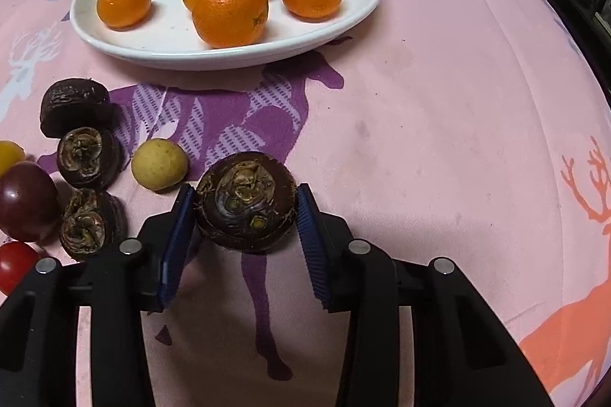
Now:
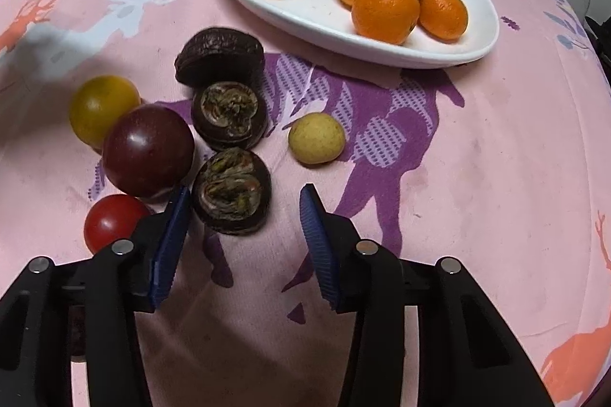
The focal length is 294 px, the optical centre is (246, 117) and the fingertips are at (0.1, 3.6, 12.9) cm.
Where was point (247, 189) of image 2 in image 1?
[92, 224]
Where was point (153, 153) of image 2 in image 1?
[20, 205]
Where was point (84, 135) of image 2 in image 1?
out of view
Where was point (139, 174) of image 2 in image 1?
[20, 224]
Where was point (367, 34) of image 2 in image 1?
[210, 43]
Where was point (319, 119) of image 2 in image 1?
[150, 147]
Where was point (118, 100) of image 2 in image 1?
[1, 162]
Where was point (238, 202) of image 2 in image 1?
[86, 237]
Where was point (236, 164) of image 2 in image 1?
[83, 203]
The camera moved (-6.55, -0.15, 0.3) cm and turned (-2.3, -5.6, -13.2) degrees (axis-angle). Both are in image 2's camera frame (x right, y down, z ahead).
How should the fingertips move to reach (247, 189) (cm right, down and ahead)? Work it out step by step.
Match in image 1: (92, 224)
Lens distortion: too large to triangulate
Depth by eye ~ 11.5 cm
Right of the camera = (x - centre x) * depth / focal length = (247 - 246) * 11.5 / 294 = 0.0 cm
Down from the camera = (y - centre y) * depth / focal length = (189 - 117) * 11.5 / 294 = 2.8 cm
From the fingertips = (right, down, depth) - fingertips = (0.0, 2.8, 11.5) - (0.1, 3.6, 12.9) = (-0.1, -0.8, -1.4) cm
Between the fingers? maybe
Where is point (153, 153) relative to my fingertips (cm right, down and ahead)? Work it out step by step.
Match in image 1: (20, 205)
Lens distortion: too large to triangulate
Depth by eye ~ 11.0 cm
Right of the camera = (x - centre x) * depth / focal length = (153 - 246) * 11.0 / 294 = -3.5 cm
Down from the camera = (y - centre y) * depth / focal length = (153 - 117) * 11.0 / 294 = 1.3 cm
From the fingertips = (right, down, depth) - fingertips = (-3.5, 1.3, 11.0) - (0.1, 3.6, 12.9) = (-3.6, -2.3, -1.9) cm
Between the fingers? no
